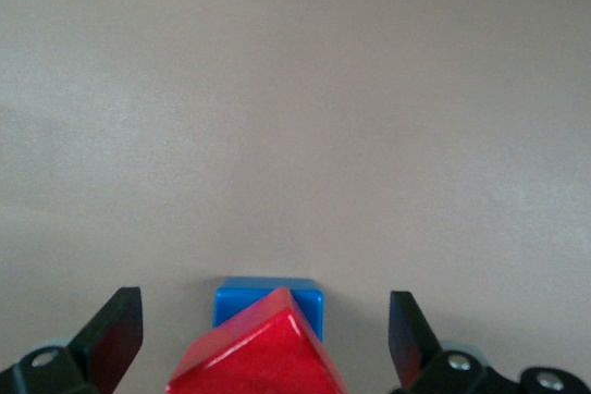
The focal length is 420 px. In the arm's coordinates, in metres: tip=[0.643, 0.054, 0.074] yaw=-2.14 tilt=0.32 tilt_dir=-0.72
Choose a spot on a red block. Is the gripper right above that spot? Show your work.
Red block: at (262, 358)
Spot straight below the gripper: (270, 300)
Offset right in the image ≈ -0.003 m
Offset up in the image ≈ -0.016 m
Image right, in the arm's axes = (cos(yaw), sin(yaw)) = (cos(-2.14), sin(-2.14)) = (-0.539, -0.842)
Image up, in the arm's axes = (-sin(yaw), cos(yaw)) = (0.842, -0.539)
Move = offset right × image right + offset up × image up = -0.003 × (-0.539, -0.842) + (-0.016) × (0.842, -0.539) = (-0.012, 0.011) m
Goal = tip + move = (0.643, 0.054) + (-0.012, 0.011) = (0.631, 0.065) m
Length of the move = √((-0.012)² + 0.011²) = 0.016 m
Lined up (within 0.02 m)? 0.016 < 0.02, so yes
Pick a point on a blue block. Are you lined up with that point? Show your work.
Blue block: at (237, 292)
Spot straight below the gripper: (270, 300)
Offset right in the image ≈ -0.015 m
Offset up in the image ≈ 0.000 m
Image right, in the arm's axes = (cos(yaw), sin(yaw)) = (cos(-2.14), sin(-2.14)) = (-0.539, -0.842)
Image up, in the arm's axes = (-sin(yaw), cos(yaw)) = (0.842, -0.539)
Move = offset right × image right + offset up × image up = -0.015 × (-0.539, -0.842) + 0.000 × (0.842, -0.539) = (0.008, 0.013) m
Goal = tip + move = (0.643, 0.054) + (0.008, 0.013) = (0.651, 0.067) m
Length of the move = √(0.008² + 0.013²) = 0.015 m
Lined up (within 0.02 m)? 0.015 < 0.02, so yes
